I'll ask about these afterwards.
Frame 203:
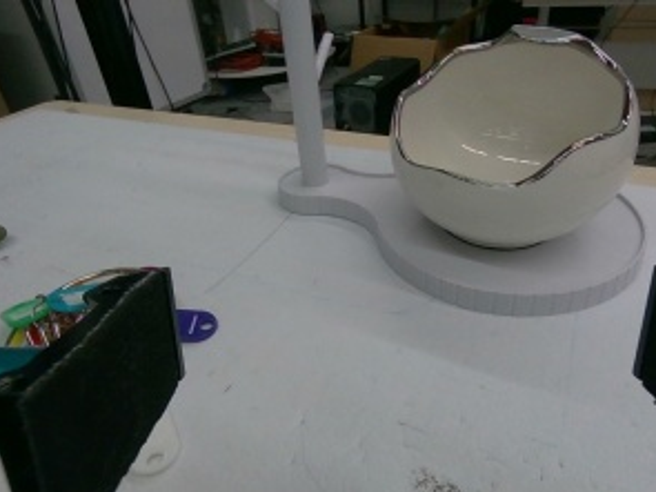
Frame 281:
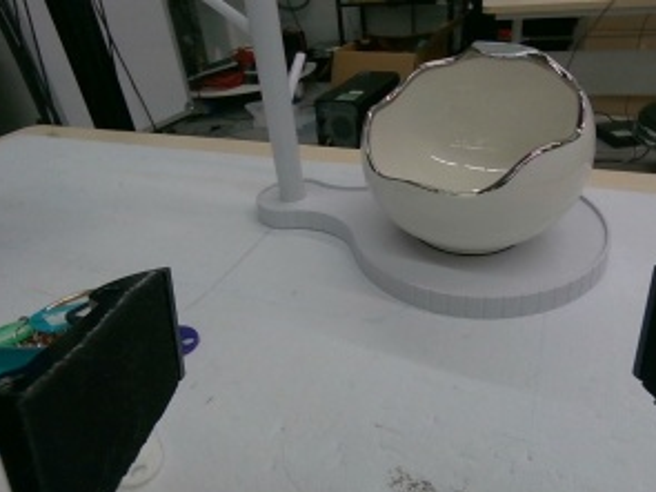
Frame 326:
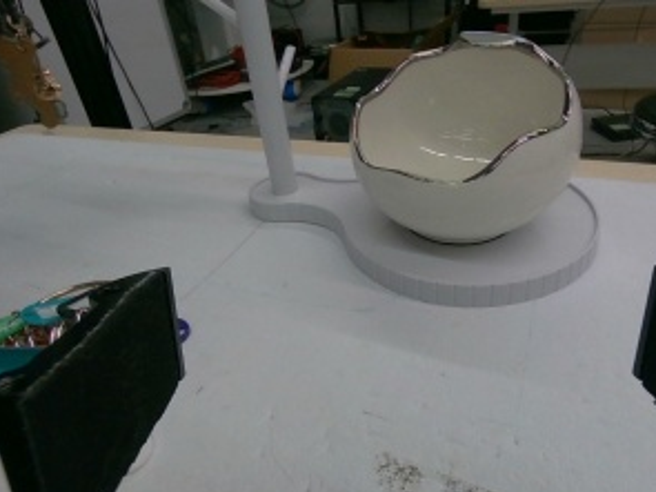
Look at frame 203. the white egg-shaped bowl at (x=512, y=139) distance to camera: 316 mm
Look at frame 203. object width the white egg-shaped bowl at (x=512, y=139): 124 mm
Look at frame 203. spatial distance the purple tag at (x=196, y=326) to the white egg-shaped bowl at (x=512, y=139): 228 mm
